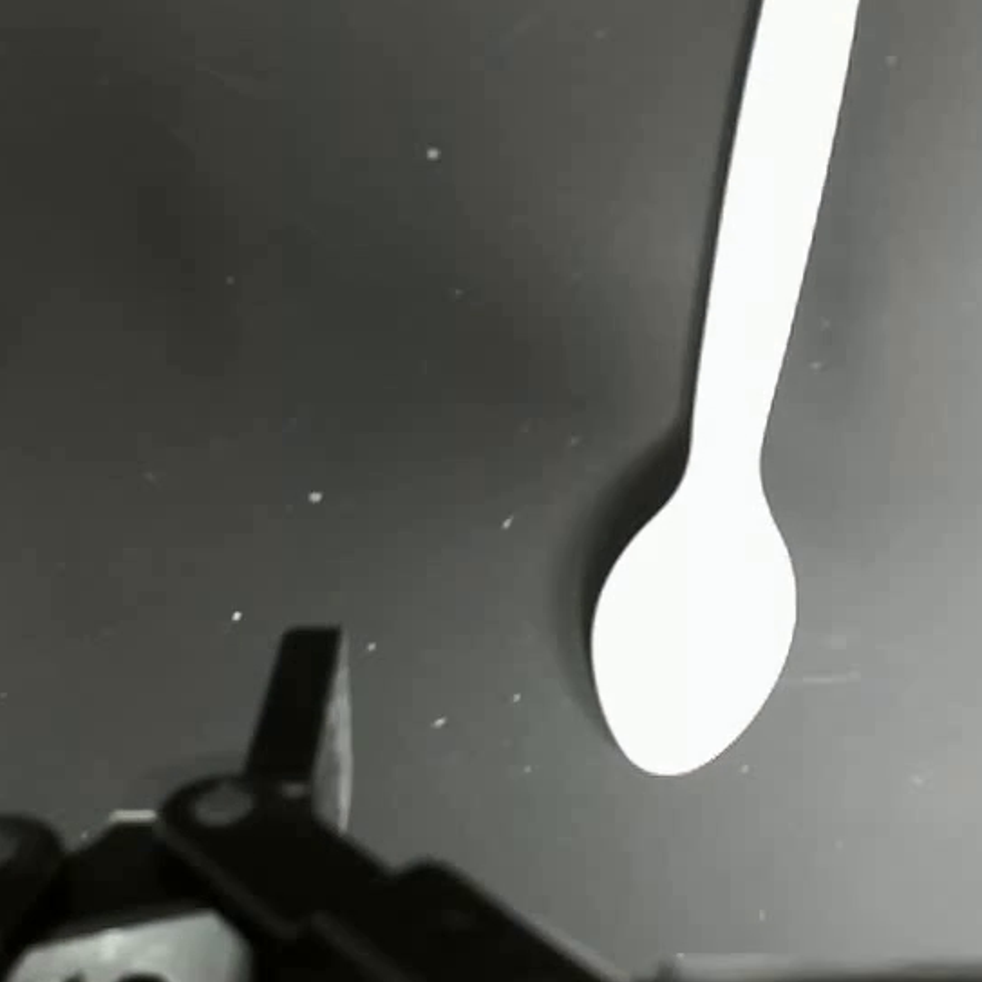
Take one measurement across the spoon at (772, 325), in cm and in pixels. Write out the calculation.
Real span ≈ 12.3 cm
Endpoints: (653, 773), (857, 9)
Apparent span = √((857 − 653)² + (773 − 9)²) = 791 px
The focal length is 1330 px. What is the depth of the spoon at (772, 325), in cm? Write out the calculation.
Depth = focal length × real span / apparent span = 1330 × 12.3 / 791 = 20.7 cm
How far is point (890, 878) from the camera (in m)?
0.235
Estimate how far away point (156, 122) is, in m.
0.188
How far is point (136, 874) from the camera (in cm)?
11.4
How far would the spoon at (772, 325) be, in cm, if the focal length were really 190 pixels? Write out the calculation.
Depth = focal length × real span / apparent span = 190 × 12.3 / 791 = 3.0 cm
